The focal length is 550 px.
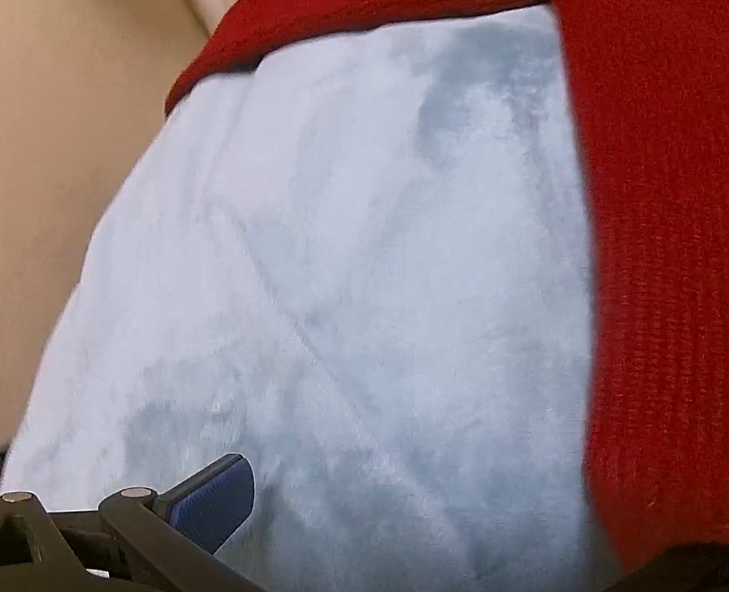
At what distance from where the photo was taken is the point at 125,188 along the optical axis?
1.000ft

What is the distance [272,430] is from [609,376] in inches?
4.21

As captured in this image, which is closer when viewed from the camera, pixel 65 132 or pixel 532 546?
pixel 532 546

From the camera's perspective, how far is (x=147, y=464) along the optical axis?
0.602ft

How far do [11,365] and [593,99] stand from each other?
2.459 ft

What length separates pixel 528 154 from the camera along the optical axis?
0.701 feet

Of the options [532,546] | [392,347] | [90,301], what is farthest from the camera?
[90,301]

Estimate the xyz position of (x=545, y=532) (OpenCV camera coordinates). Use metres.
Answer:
(0.047, 0.063, 0.131)

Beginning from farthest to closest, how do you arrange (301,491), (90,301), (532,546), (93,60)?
(93,60)
(90,301)
(301,491)
(532,546)

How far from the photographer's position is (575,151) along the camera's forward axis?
0.670 ft

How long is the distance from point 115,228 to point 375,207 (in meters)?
0.155

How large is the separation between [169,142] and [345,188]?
0.148 meters

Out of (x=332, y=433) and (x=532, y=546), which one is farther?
(x=332, y=433)

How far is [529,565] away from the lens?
0.414 ft

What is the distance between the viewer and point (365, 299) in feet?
0.649

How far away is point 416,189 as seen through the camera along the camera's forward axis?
0.731 ft

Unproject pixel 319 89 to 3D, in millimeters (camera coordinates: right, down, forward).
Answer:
(-27, -114, 290)

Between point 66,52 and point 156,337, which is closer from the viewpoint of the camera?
point 156,337

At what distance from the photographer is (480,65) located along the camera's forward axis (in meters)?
0.261

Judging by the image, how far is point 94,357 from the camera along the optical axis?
0.229 m

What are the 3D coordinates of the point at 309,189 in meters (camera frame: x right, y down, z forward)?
(-0.025, -0.048, 0.244)

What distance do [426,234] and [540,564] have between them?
4.97 inches
